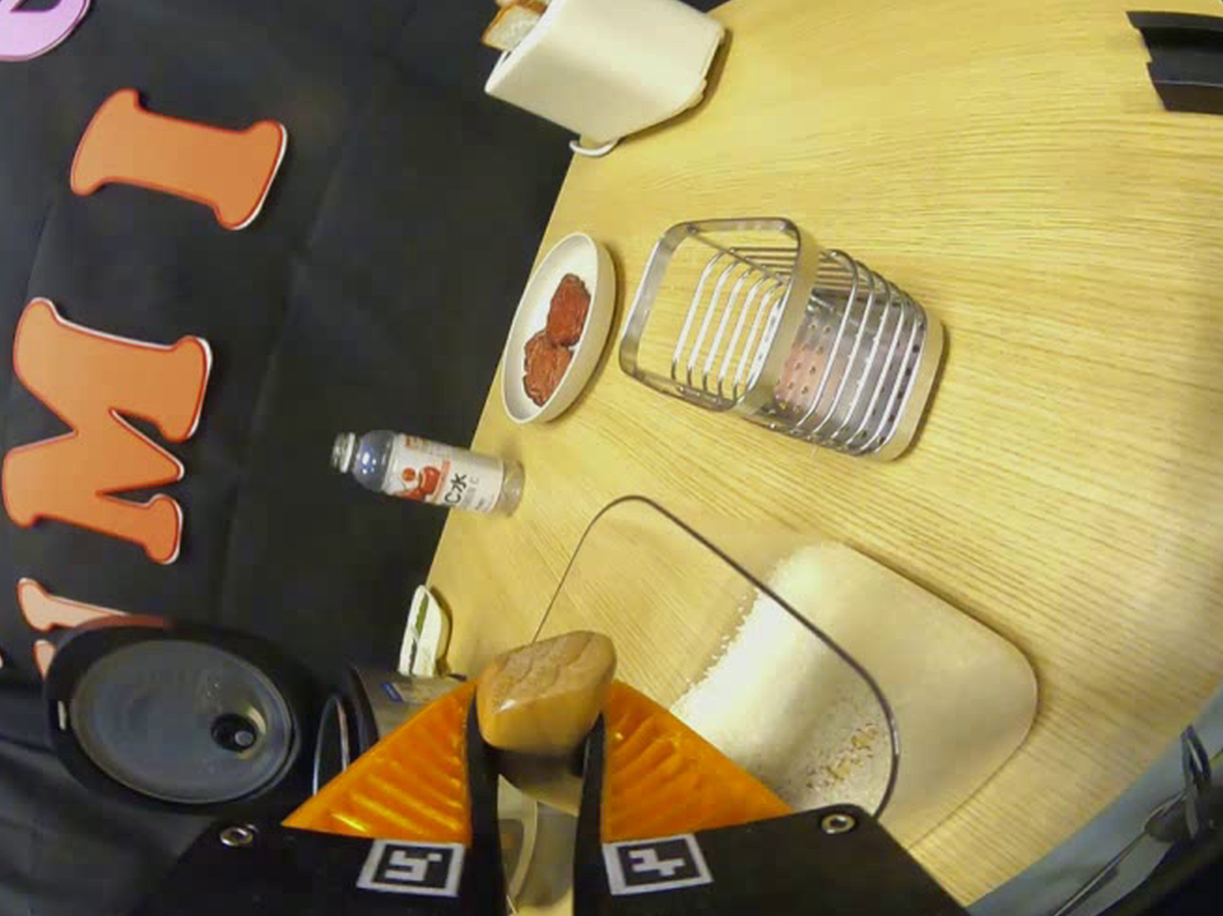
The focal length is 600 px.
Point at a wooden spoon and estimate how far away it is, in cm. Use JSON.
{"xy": [545, 690], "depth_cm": 10.4}
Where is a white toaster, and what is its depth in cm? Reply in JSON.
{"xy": [604, 55], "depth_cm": 36.3}
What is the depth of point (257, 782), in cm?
37.0
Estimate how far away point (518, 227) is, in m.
0.737
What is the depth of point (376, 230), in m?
0.688
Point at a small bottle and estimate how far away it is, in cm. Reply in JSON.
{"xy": [429, 468], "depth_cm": 52.3}
